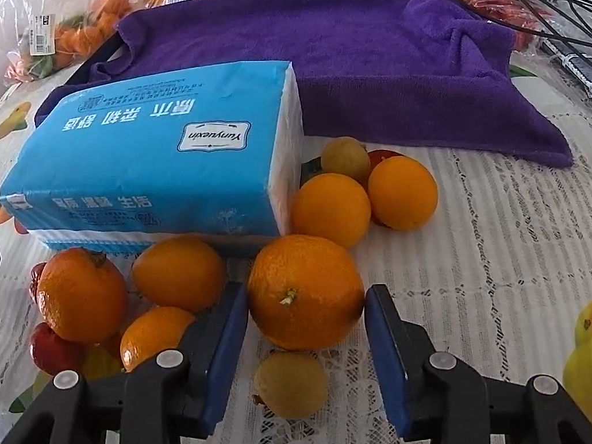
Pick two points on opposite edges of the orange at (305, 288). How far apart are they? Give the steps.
Actual size ≈ 4.0 cm
Opposite edges: (305, 235), (305, 349)
Size in pixels = 349 - 235 = 114 px
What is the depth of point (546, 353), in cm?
11.7
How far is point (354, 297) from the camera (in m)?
0.116
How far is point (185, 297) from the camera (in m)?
0.133
